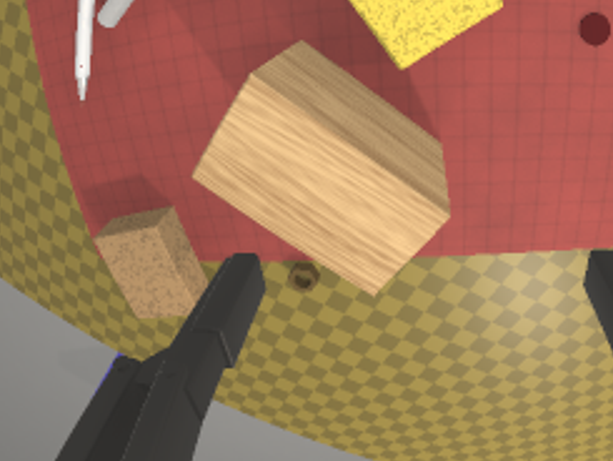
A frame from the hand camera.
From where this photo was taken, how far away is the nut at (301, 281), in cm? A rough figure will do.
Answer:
34 cm.
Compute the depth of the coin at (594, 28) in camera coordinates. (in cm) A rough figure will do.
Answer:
21 cm.
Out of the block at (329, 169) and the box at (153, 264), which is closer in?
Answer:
The block.
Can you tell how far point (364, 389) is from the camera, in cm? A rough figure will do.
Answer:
40 cm.
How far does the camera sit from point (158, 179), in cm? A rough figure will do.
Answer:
32 cm.
